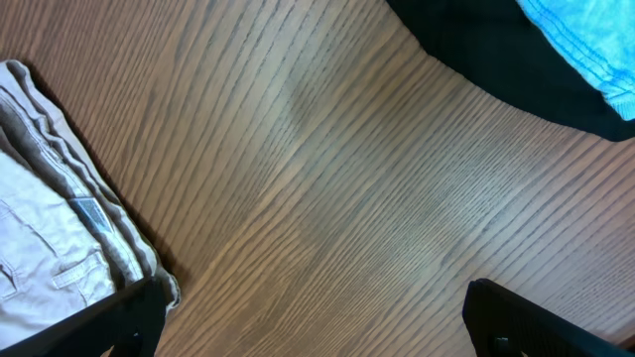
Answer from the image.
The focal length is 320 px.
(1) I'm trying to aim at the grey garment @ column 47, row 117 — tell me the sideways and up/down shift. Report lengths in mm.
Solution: 232 to the left / 4 up
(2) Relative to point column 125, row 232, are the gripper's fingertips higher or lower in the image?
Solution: lower
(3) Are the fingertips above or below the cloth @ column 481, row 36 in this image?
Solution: below
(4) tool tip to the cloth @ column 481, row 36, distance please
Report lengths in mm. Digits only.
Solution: 213
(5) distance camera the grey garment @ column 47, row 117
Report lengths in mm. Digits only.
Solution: 275
